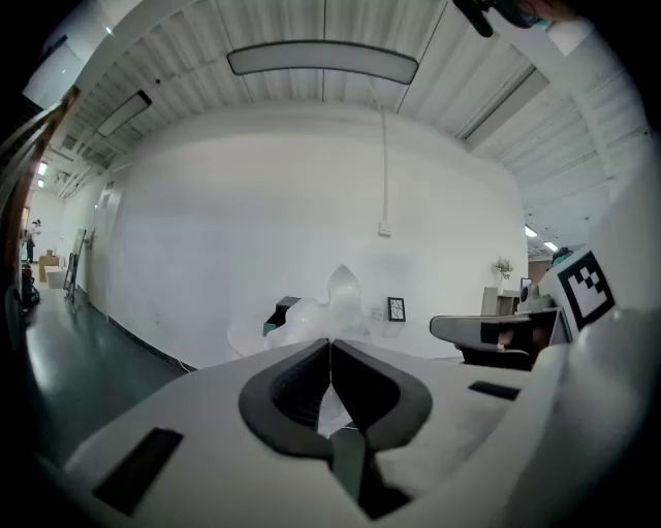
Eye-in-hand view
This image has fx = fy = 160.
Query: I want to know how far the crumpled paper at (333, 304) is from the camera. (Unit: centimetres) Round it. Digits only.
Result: 12
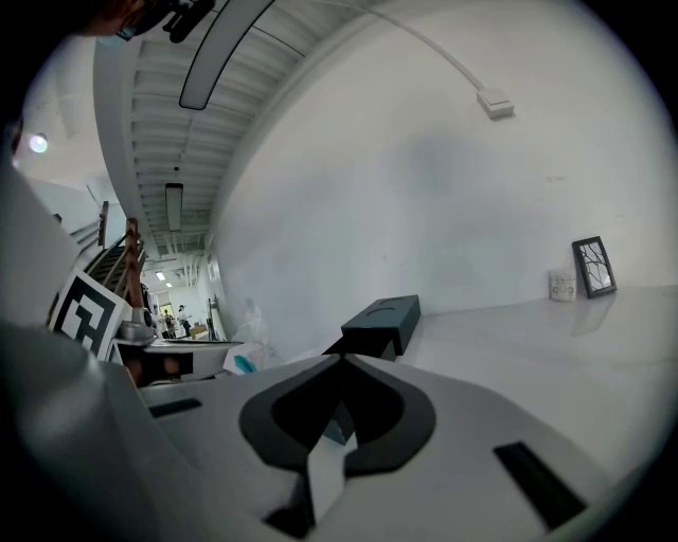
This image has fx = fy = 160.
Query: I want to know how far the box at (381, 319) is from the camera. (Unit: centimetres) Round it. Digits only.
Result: 37
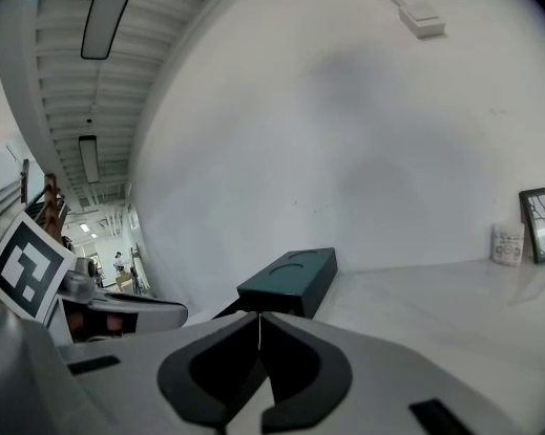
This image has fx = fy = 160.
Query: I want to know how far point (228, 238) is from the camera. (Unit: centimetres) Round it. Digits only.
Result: 66
